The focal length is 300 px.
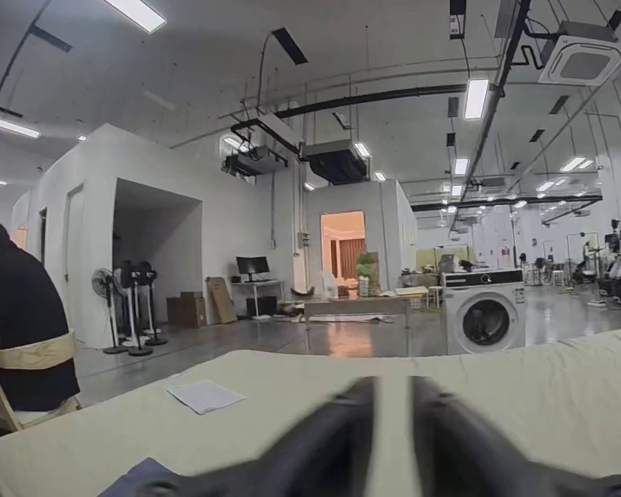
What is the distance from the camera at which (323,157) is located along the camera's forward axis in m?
6.15

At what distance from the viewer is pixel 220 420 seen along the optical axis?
0.64 metres

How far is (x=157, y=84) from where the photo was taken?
20.208ft

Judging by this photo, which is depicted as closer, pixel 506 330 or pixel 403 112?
pixel 506 330

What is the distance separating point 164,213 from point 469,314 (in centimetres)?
605.6

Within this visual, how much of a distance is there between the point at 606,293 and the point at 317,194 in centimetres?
718.6

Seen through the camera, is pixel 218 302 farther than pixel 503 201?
No

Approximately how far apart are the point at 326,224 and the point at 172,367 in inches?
225.54

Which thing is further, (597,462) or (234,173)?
(234,173)

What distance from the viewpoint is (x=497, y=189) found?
7.39 m

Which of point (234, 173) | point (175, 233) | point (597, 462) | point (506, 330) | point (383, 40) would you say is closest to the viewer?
point (597, 462)

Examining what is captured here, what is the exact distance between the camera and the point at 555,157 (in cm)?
651.8

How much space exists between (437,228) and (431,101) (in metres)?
3.58

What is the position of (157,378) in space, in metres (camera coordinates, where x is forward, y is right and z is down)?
(2.519, -1.514, 1.190)

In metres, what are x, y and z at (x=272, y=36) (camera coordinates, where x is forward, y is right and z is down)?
(4.916, -0.987, -4.018)

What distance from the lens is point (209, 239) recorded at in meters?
5.77

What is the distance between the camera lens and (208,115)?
774.2 centimetres

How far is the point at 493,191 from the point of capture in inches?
295.46

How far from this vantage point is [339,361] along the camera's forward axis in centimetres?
108.9

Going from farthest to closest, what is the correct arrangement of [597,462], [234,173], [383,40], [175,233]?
[234,173], [175,233], [383,40], [597,462]

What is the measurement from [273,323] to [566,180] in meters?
8.92

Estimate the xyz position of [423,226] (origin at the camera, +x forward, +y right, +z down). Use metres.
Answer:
(8.108, 3.203, -0.640)

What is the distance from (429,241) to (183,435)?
825.8 centimetres
